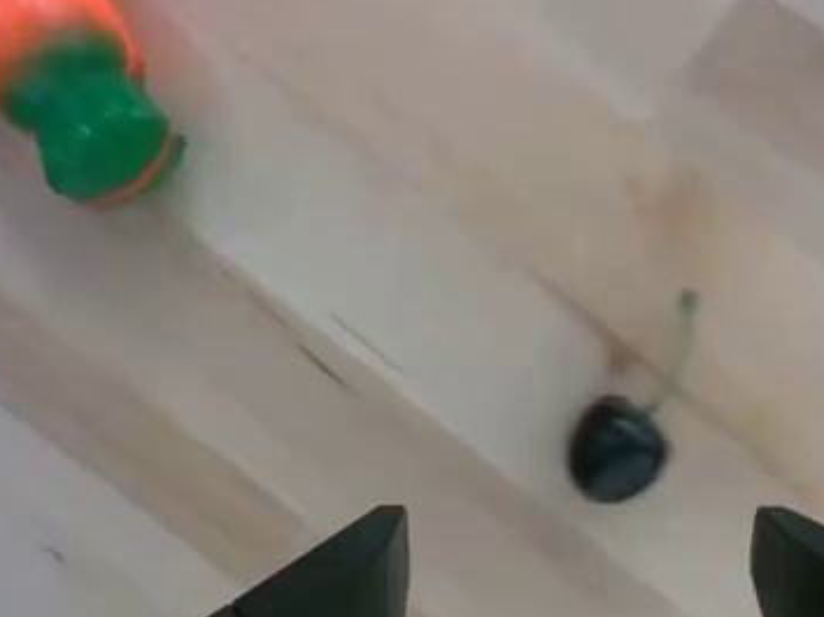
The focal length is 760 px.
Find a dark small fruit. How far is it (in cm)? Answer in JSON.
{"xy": [618, 443], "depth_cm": 17.5}
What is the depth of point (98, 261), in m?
0.20
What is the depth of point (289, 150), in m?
0.19
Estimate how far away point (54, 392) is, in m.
0.21
